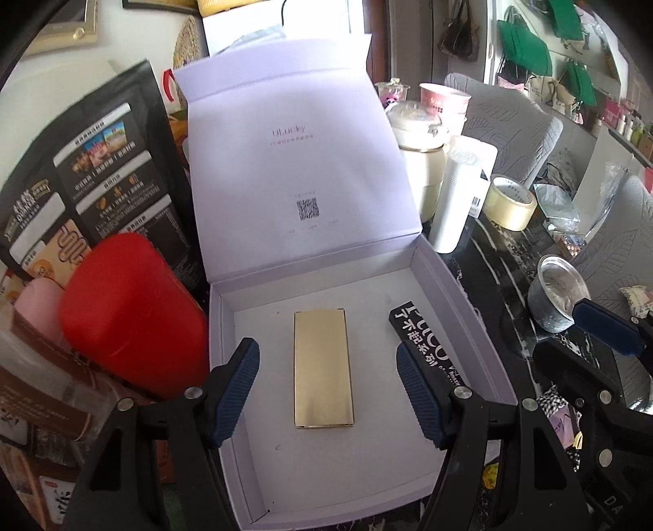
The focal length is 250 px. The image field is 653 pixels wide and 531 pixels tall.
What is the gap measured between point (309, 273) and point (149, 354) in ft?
0.546

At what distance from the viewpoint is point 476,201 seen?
1.062ft

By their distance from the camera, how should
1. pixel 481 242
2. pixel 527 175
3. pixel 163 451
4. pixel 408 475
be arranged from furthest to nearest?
pixel 527 175
pixel 481 242
pixel 408 475
pixel 163 451

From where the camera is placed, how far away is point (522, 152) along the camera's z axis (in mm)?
370

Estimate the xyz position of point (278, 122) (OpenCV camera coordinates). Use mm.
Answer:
(-49, -163, 225)

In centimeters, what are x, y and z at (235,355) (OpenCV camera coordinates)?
(-3.9, 3.4, 10.0)

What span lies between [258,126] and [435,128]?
19.1 centimetres

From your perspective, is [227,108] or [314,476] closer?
[314,476]

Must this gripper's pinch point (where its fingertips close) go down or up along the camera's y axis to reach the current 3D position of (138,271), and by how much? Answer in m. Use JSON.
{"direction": "up", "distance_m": 0.038}

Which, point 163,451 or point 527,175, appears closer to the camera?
point 163,451

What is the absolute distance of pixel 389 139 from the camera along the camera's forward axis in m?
0.237

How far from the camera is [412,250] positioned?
264mm

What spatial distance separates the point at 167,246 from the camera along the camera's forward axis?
0.694 ft

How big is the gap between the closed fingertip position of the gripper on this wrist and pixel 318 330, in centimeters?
7.7

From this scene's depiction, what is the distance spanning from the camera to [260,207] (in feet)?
0.745

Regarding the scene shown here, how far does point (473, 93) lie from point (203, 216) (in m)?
0.762

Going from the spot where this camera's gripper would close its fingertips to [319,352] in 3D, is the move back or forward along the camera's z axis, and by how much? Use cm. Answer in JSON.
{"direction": "forward", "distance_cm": 6.5}

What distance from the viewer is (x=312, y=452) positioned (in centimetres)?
17.6

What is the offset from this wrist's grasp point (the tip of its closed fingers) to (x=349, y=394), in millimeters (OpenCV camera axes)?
(18, 53, 42)

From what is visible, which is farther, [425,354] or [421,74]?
[421,74]

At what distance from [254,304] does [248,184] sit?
12.6 cm

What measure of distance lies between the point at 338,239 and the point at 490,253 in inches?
9.07

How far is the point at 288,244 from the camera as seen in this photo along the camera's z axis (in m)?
0.232

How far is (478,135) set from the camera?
50.6 cm

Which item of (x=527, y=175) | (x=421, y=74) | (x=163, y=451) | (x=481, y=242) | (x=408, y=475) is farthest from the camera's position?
(x=421, y=74)

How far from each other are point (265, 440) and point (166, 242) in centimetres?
20.7

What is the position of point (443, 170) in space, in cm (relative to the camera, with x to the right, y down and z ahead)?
(14.3, -12.9, 26.0)
